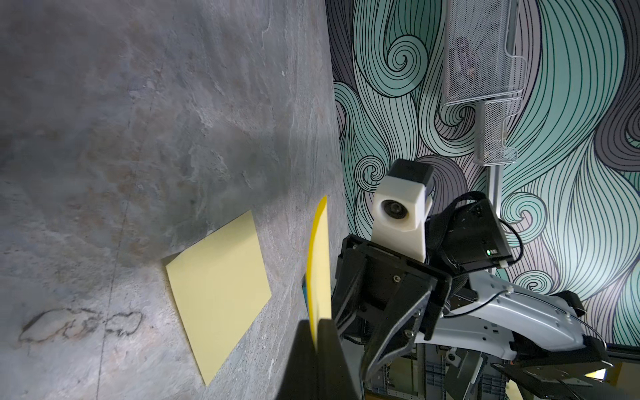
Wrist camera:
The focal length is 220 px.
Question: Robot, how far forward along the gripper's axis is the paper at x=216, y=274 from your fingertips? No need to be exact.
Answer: About 11cm.

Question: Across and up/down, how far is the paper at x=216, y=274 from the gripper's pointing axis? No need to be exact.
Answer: It's 10cm left and 7cm down.

